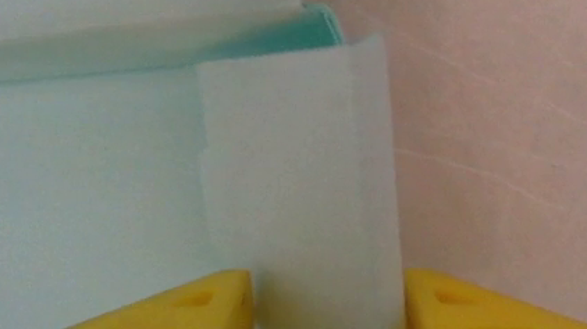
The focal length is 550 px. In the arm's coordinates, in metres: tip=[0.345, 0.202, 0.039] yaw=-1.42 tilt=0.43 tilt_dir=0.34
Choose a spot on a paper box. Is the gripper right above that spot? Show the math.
Paper box: pixel (294, 158)
Where the gripper would land: (323, 297)
Offset right in the image ≈ -0.003 m
Offset up in the image ≈ 0.026 m
Image right, in the arm's axes = (cos(yaw), sin(yaw)) = (cos(-1.42), sin(-1.42)) = (0.150, -0.989)
Image up, in the arm's axes = (-sin(yaw), cos(yaw)) = (0.989, 0.150)
Move = offset right × image right + offset up × image up = -0.003 × (0.150, -0.989) + 0.026 × (0.989, 0.150) = (0.025, 0.007) m
Target = tip + move = (0.345, 0.202) + (0.025, 0.007) = (0.370, 0.209) m
Length of the move = √(0.025² + 0.007²) = 0.026 m
Lined up (within 0.02 m)? 0.026 ≥ 0.02, so no
